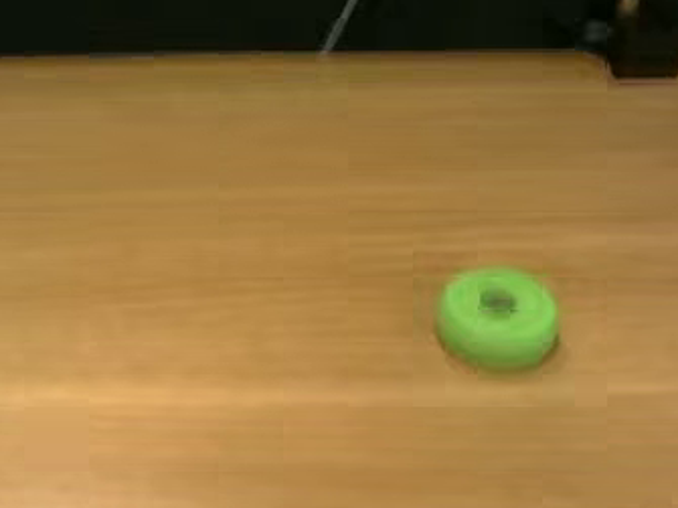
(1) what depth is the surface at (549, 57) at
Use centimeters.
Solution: 62.7 cm
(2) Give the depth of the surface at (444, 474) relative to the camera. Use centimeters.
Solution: 29.9 cm
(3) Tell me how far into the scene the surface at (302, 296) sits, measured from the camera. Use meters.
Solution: 0.378 m
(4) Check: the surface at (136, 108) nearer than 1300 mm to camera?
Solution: Yes
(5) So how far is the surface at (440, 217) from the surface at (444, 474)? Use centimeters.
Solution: 17.6 cm
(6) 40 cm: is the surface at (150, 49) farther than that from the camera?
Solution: Yes
